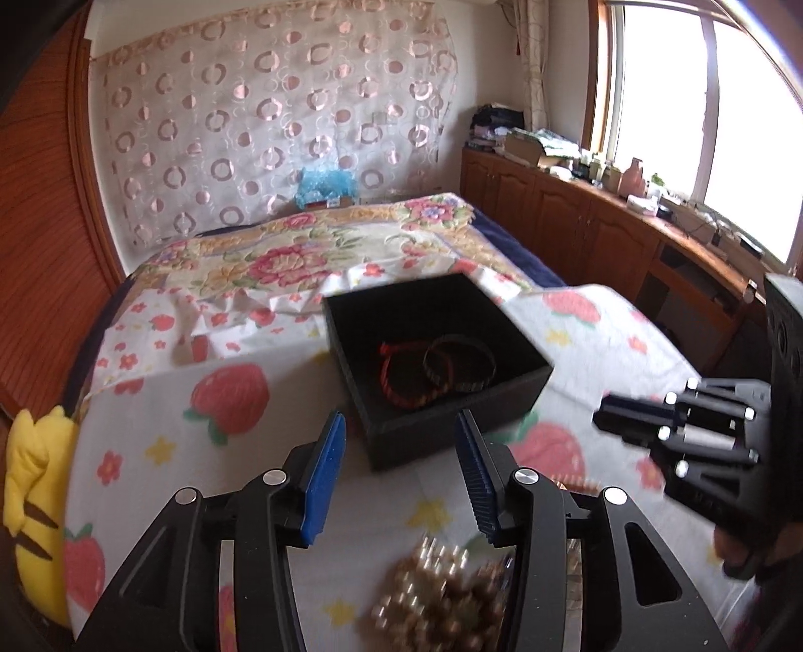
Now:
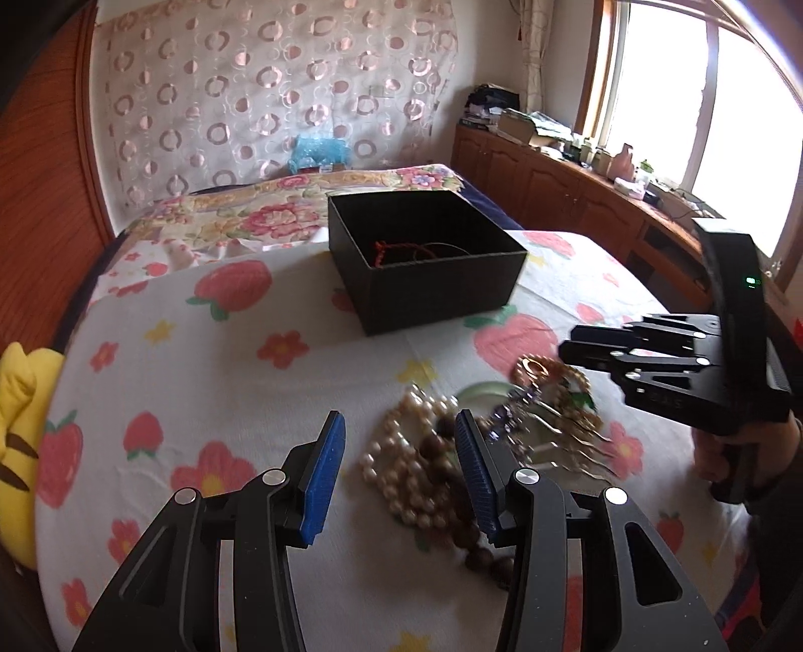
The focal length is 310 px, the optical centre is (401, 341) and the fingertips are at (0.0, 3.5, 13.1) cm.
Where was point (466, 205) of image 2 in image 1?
[480, 294]
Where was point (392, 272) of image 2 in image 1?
[394, 433]
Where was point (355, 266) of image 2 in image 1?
[355, 397]
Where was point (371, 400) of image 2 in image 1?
[380, 548]
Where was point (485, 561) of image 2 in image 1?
out of view
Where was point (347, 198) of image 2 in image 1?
[344, 298]
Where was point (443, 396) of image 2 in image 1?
[455, 546]
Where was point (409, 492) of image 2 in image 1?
[417, 642]
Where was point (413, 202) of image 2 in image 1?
[420, 292]
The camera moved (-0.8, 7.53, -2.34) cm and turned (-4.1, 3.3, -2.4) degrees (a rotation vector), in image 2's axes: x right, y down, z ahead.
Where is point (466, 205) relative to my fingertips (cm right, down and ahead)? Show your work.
Same point in image 1: (480, 294)
Lens distortion: too large to triangulate
Estimated depth ~ 27.0 cm
Right of the camera ~ 6.2 cm
Down from the camera ~ -12.9 cm
From the fingertips = (right, down, depth) - fingertips = (6.2, -12.9, 27.0) - (0.0, 3.5, 13.1) = (6.2, -16.4, 13.9) cm
Would closing now pinch that exact spot? no
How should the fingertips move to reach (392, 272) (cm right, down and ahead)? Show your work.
Same point in image 1: (394, 433)
Lens distortion: small
Corrected for the turn = (394, 433) rotated by (4.1, -3.3, 2.4) degrees = (373, 409)
Parallax in y = 409 - 272 = 137 px
Pixels from centre = 409 - 341 = 68 px
Depth = (focal length * move down - pixels from centre * move ahead) / parallax = (310 * 7.53 - 68 * (-2.34)) / 137 = (2334.3 - (-159.12)) / 137 = 2493.42 / 137 = 18.2 cm
Right of the camera = (x - centre x) * depth / focal length = (392 - 401) * 18.2 / 310 = -0.5 cm
Down from the camera = (y - centre y) * depth / focal length = (272 - 341) * 18.2 / 310 = -4.1 cm
From the fingertips = (right, down, depth) - fingertips = (-0.5, -4.1, 18.2) - (0.0, 3.5, 13.1) = (-0.5, -7.6, 5.1) cm
Would closing now pinch that exact spot? no
